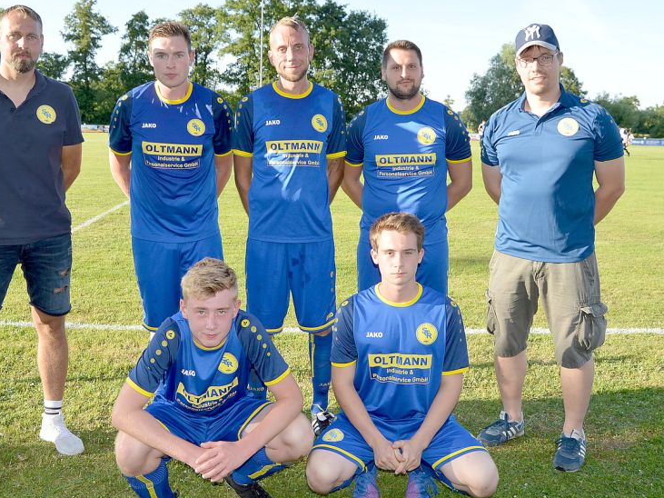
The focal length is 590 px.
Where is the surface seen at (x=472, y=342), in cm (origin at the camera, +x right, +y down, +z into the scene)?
(122, 81, 524)

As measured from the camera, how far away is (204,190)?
383 centimetres

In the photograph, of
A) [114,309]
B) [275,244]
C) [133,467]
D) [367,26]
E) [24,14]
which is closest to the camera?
[133,467]

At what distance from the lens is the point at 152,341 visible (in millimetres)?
2826

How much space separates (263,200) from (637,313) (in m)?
4.26

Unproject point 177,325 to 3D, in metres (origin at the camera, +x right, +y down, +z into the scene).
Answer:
(-0.77, 0.38, 2.91)

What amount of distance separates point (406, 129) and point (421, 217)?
576 mm

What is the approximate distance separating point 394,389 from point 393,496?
0.58m

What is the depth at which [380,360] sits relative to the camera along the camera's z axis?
3052mm

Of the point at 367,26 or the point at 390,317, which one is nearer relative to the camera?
the point at 390,317

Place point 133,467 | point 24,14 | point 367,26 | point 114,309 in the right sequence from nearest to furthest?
point 133,467
point 24,14
point 114,309
point 367,26

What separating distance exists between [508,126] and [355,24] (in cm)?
6749

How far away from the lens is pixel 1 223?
125 inches

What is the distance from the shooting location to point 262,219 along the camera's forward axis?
3.84m

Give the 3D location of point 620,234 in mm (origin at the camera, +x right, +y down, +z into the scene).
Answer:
(4939, -242, 10489)

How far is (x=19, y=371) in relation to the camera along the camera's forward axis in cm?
430

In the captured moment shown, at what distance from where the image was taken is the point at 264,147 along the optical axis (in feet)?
12.5

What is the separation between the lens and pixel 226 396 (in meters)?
3.03

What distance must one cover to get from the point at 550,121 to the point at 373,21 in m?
70.0

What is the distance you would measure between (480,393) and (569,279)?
4.08ft

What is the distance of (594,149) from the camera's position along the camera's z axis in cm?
341

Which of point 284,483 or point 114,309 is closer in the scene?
point 284,483

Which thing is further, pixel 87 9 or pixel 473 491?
pixel 87 9
